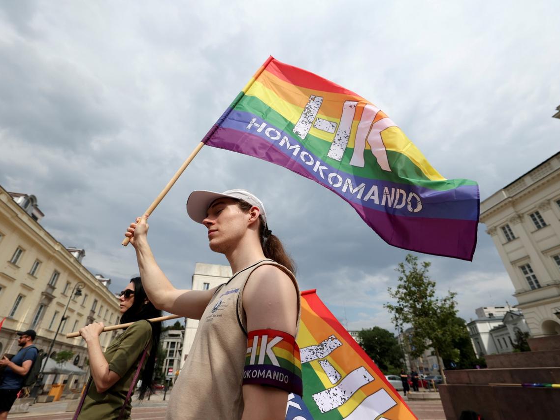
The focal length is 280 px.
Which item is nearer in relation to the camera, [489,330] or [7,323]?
[7,323]

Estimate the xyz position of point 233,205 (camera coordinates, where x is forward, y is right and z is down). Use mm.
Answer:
(1845, -300, -33)

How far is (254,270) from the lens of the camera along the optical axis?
1.27 m

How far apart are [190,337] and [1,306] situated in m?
18.8

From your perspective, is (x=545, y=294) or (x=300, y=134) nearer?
(x=300, y=134)

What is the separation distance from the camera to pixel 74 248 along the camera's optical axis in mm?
34044

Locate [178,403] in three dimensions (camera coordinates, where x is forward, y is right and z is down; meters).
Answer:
(1.06, -0.38, 0.72)

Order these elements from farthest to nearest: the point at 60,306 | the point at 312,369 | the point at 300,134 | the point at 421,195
the point at 60,306
the point at 300,134
the point at 421,195
the point at 312,369

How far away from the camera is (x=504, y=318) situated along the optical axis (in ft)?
202

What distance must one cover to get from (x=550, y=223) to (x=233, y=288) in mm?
30545

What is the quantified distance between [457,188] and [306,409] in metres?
2.48

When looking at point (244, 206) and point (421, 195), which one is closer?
point (244, 206)

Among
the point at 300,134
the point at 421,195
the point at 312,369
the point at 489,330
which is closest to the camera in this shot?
the point at 312,369

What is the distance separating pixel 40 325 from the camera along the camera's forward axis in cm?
2471

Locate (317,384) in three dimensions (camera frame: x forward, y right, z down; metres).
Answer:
(2.44, 0.33, 1.50)

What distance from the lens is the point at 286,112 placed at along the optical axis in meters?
4.00

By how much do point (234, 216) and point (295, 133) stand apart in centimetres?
233

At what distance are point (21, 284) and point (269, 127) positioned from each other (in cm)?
2782

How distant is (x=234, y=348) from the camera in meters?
1.12

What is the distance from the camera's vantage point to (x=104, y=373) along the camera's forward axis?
2122 millimetres

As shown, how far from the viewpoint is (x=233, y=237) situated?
1683mm

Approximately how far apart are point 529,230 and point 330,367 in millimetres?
30123

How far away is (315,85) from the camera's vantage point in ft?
13.6
